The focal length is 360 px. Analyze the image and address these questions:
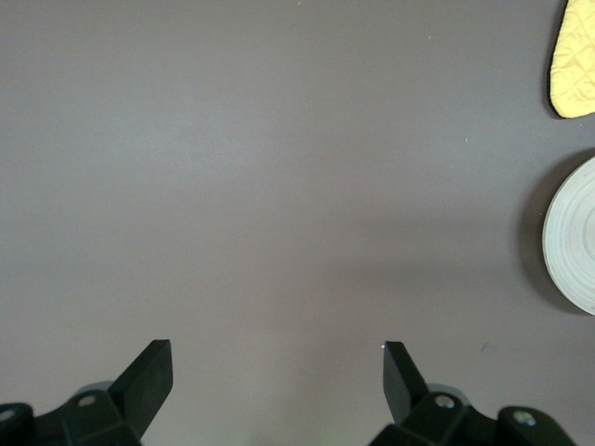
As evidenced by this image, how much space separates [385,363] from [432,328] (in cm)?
56.3

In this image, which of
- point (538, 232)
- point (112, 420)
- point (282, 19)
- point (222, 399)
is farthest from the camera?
point (222, 399)

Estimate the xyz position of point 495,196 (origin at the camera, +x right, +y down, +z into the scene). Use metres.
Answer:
(0.341, -0.053, 0.625)

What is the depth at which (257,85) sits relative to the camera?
0.598 metres

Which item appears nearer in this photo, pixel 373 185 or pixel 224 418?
pixel 373 185

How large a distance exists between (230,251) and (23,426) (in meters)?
0.545

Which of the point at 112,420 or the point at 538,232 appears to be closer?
the point at 112,420

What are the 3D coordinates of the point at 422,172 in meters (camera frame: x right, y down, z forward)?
(0.210, -0.094, 0.619)

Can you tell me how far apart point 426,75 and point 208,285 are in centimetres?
52.0

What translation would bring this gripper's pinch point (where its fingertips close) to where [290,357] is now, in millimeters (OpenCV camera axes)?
(-8, 180, 503)

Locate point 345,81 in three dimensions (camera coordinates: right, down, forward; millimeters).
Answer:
(75, -242, 597)

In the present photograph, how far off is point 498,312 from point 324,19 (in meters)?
0.596

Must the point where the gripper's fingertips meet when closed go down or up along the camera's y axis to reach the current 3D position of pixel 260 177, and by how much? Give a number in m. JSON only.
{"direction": "up", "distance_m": 0.148}

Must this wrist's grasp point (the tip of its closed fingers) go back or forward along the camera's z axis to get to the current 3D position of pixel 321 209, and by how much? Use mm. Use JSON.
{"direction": "forward", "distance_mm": 463}

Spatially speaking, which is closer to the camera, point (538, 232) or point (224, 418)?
point (538, 232)

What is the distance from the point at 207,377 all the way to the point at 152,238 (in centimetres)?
28.0

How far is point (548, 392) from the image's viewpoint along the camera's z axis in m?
0.676

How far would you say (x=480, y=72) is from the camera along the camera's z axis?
23.44 inches

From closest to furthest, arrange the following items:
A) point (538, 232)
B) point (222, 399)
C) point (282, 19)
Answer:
1. point (282, 19)
2. point (538, 232)
3. point (222, 399)

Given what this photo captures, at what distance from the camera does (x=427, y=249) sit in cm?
63.8

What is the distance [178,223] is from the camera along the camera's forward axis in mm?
631

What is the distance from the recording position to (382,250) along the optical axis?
0.638 metres

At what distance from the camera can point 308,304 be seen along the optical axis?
25.68 inches

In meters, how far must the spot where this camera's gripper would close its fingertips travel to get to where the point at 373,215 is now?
0.491

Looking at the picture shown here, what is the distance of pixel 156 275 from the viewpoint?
2.118ft

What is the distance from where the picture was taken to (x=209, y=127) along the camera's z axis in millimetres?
608

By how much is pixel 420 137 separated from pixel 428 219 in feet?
0.464
